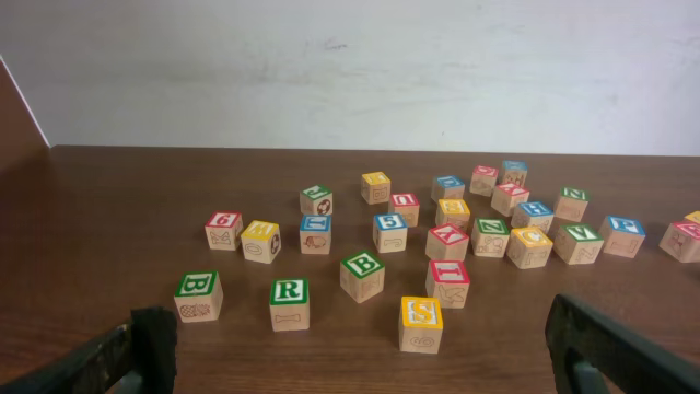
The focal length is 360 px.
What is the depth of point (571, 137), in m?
0.607
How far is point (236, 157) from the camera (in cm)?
59.9
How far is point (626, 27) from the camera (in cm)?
51.7
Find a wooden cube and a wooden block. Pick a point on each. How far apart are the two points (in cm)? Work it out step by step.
Wooden cube: at (448, 278), depth ≈ 30.8 cm
Wooden block: at (200, 291), depth ≈ 29.1 cm
Gap in the image plane ≈ 20.9 cm
Depth gap = 30.8 - 29.1 = 1.7 cm
Total distance = √(gap in the image plane² + depth gap²) = √(20.9² + 1.7²) = 21.0 cm
